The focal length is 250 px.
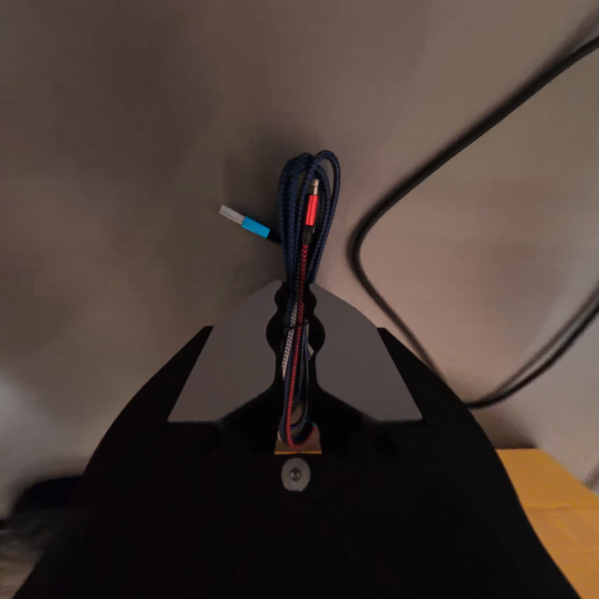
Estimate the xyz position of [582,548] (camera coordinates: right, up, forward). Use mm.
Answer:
(182, -160, 161)

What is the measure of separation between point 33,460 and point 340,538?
0.284m

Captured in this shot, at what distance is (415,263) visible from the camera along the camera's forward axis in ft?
0.520

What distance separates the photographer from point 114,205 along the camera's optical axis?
0.434 feet

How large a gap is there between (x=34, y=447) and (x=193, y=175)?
24.3cm

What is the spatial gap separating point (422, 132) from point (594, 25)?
8.7cm

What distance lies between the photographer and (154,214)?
0.136 meters

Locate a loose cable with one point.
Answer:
[379, 211]

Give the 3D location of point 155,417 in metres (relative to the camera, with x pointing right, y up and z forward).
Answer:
(-0.037, -0.030, 0.065)

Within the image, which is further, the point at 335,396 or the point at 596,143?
the point at 596,143

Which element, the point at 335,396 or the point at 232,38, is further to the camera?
the point at 232,38

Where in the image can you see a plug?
[244, 222]

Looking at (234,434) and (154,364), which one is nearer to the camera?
(234,434)

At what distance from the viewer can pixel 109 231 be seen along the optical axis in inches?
5.40

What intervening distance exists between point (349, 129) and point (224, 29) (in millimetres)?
68

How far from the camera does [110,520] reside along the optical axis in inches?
1.74

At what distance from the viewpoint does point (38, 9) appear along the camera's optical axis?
0.102m

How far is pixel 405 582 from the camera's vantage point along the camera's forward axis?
0.038 metres

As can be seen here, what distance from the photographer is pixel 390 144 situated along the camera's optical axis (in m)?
0.131

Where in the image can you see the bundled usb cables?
(303, 291)
